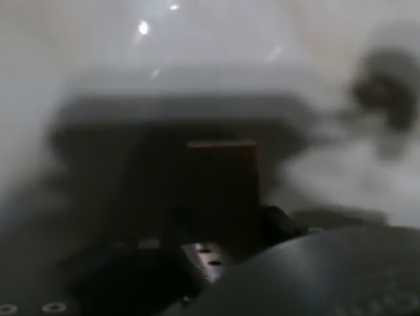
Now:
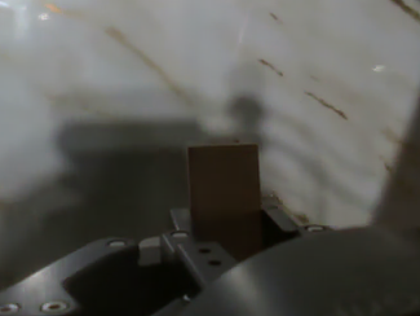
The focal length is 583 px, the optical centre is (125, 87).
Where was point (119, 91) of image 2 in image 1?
out of view
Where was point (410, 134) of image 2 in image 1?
out of view
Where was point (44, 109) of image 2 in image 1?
[317, 178]
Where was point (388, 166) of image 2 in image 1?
out of view
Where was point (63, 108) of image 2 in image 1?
[343, 187]
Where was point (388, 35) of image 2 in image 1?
out of view
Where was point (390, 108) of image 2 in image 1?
out of view
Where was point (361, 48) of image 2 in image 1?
out of view
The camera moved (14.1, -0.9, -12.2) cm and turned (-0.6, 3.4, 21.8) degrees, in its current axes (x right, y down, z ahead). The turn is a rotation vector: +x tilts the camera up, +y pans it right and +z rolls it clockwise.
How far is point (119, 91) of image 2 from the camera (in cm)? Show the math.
Same point in image 1: out of view, so can't triangulate
Depth by eye ≈ 41.3 cm
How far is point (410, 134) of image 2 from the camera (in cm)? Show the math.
Same point in image 1: out of view, so can't triangulate
Depth by eye ≈ 45.0 cm
